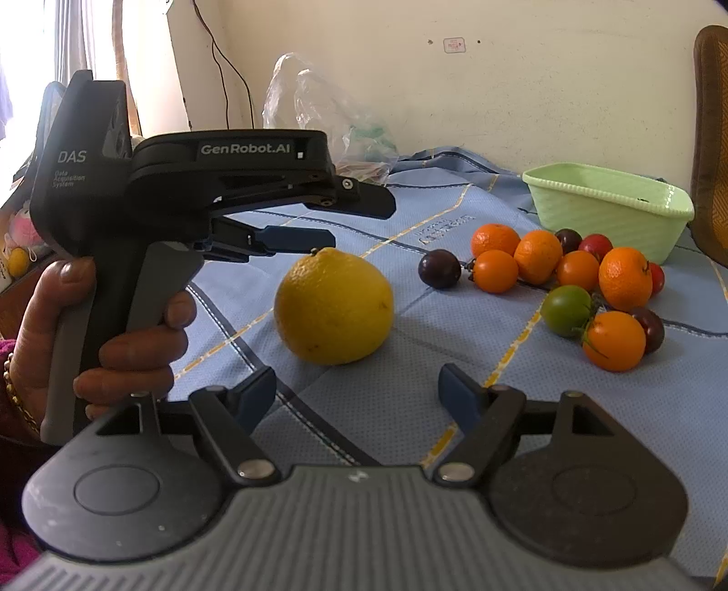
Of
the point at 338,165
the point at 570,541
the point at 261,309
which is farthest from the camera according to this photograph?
the point at 338,165

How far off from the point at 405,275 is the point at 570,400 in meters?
0.189

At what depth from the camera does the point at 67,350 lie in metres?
0.117

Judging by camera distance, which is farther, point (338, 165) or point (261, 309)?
point (338, 165)

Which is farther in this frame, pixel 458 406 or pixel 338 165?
pixel 338 165

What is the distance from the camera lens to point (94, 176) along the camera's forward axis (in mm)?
109

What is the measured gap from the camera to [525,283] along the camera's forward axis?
21.8cm

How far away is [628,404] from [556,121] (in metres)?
0.399

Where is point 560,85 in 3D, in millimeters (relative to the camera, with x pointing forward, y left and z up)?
(323, -270, 273)

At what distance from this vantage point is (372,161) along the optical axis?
50.2 cm

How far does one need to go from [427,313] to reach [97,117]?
218mm

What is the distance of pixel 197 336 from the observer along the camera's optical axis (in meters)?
0.242

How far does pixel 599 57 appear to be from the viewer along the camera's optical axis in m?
0.262

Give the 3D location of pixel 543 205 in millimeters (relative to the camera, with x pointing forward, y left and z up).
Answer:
(272, -175, 81)

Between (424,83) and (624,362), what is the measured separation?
0.488 m

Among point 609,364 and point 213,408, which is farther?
point 609,364

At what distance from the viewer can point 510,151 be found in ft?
1.404

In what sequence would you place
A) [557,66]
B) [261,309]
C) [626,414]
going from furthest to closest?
[557,66], [261,309], [626,414]

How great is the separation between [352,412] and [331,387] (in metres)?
0.021

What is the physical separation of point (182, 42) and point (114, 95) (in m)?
0.735

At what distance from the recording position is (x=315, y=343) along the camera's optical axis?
16.9cm

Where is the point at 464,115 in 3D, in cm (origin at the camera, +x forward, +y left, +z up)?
(44.2, -16.6, 26.6)

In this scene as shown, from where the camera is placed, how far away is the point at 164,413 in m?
0.077
